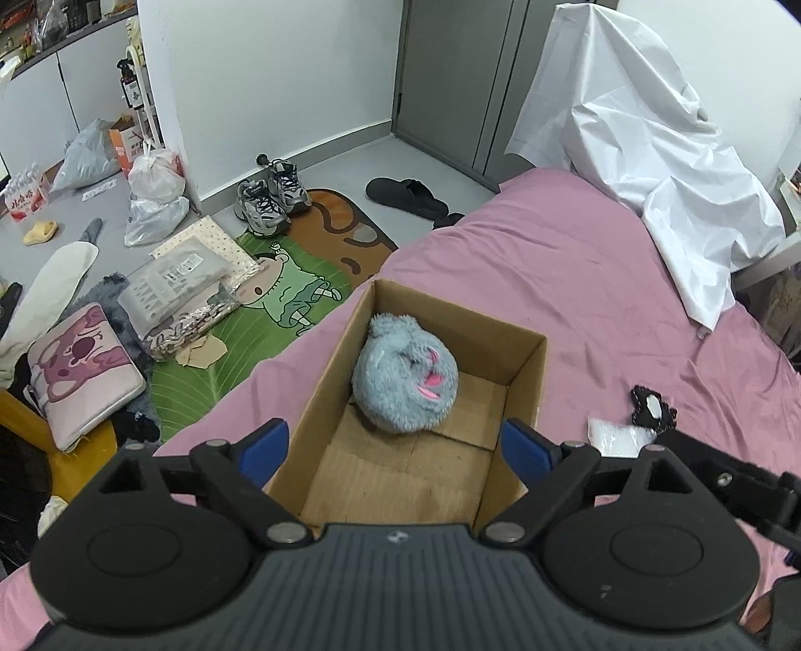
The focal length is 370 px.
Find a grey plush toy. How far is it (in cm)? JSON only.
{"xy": [404, 380], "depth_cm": 28.1}
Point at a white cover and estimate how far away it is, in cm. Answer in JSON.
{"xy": [610, 104], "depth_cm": 53.4}
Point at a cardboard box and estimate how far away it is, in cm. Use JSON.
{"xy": [343, 471], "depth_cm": 30.0}
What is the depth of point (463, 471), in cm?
30.5
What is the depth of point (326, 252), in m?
1.046
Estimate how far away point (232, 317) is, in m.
0.894
